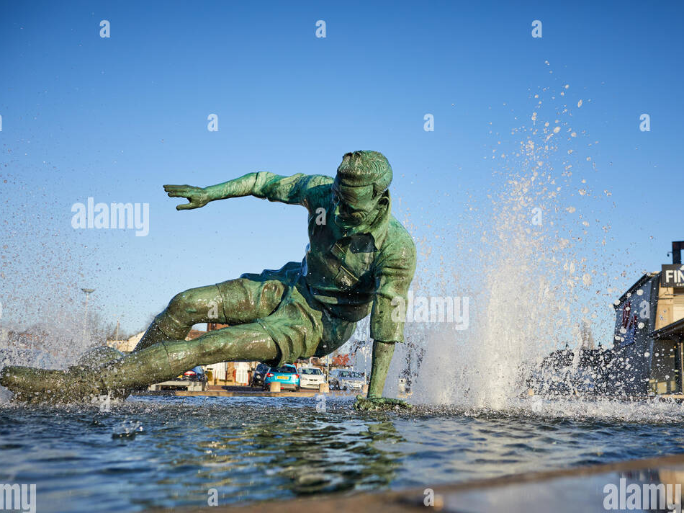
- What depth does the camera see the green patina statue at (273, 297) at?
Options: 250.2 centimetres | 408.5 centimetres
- 250.2 centimetres
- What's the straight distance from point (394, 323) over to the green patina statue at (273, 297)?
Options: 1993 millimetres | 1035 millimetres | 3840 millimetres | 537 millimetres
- 537 millimetres
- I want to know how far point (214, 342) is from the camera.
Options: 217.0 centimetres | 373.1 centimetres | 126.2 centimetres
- 217.0 centimetres
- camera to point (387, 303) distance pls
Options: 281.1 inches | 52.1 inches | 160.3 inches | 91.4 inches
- 91.4 inches
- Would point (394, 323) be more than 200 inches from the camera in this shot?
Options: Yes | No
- No
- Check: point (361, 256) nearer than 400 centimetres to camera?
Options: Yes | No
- Yes
